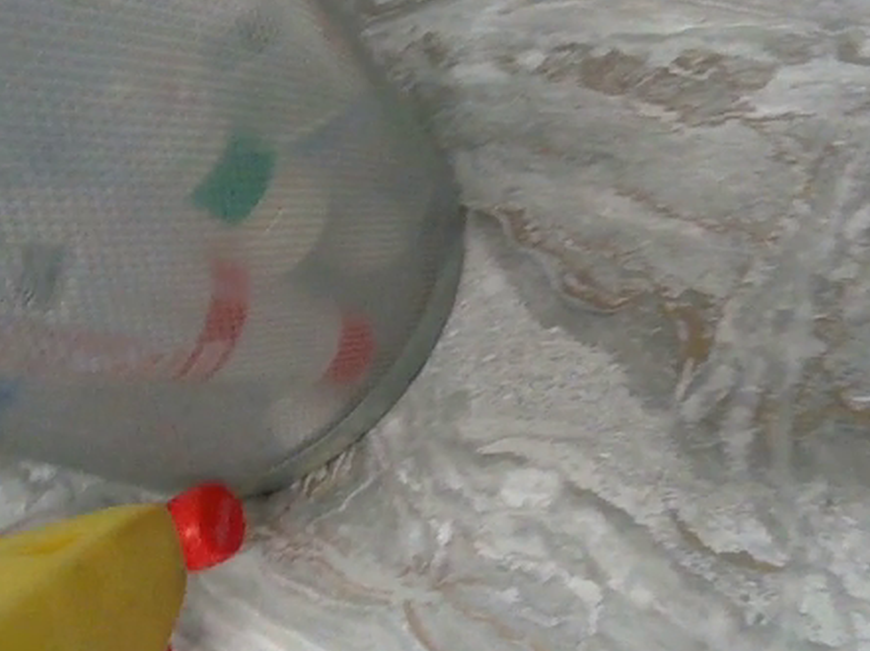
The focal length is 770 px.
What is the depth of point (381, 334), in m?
0.302
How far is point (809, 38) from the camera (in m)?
0.350
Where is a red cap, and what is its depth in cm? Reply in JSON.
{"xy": [210, 523], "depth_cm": 28.2}
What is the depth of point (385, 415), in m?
0.327
